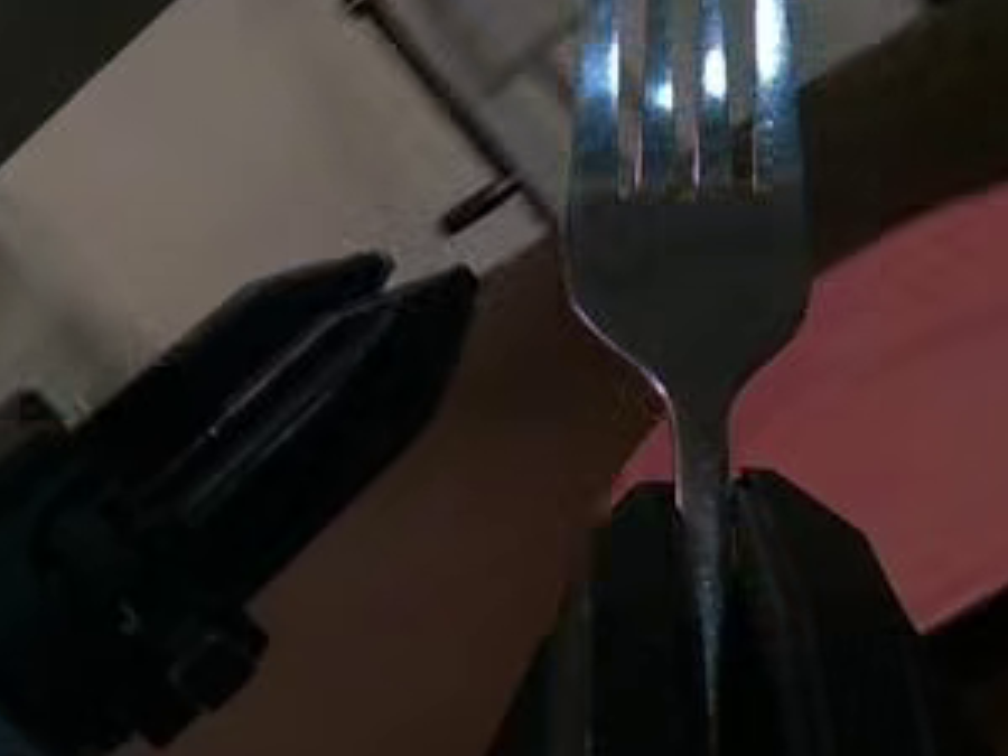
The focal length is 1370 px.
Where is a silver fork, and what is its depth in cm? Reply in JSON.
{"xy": [687, 263], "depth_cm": 12.4}
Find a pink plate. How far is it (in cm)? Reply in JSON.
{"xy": [996, 367], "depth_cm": 38.9}
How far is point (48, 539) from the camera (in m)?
0.22
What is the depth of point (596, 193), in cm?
13.0
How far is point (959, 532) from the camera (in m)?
0.34
